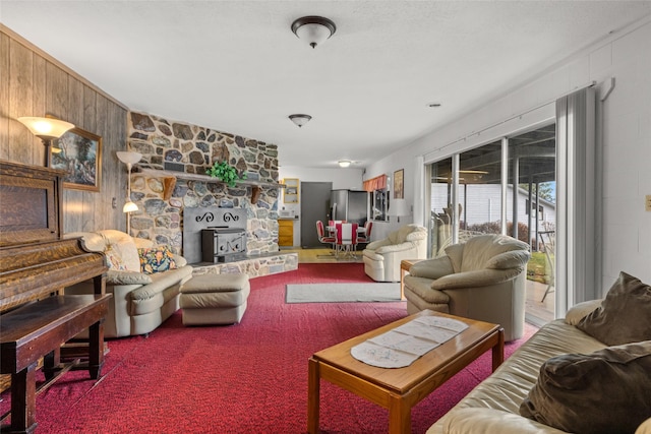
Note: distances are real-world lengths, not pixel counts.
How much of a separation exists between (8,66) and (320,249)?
744 cm

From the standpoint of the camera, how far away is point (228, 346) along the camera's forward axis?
276 cm

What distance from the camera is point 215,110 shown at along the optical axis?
4273 mm

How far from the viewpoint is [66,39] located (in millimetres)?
2488

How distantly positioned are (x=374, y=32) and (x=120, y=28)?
1789 mm

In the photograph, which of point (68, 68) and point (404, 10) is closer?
point (404, 10)

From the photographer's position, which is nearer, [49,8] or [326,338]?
[49,8]

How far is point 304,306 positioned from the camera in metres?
3.92

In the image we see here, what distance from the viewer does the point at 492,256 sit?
306 centimetres

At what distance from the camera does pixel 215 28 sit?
2330 mm

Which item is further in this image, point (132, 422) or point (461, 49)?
point (461, 49)

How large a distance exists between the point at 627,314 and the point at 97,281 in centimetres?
329

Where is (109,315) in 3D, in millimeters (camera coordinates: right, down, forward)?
(-1850, 844, 2840)

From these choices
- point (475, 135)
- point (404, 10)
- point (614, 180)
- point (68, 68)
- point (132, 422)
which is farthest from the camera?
point (475, 135)

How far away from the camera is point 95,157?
356 centimetres

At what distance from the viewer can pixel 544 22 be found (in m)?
2.24

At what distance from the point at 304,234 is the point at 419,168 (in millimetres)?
4630

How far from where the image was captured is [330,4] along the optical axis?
6.72 ft

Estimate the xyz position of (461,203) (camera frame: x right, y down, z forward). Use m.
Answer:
(2.00, -0.20, 4.90)

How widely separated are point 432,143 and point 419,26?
3.37 m

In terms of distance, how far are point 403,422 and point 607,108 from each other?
2761mm

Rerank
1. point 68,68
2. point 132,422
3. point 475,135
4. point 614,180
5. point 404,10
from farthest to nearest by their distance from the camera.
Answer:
point 475,135
point 68,68
point 614,180
point 404,10
point 132,422

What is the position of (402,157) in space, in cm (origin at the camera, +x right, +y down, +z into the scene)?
(160, -125, 691)
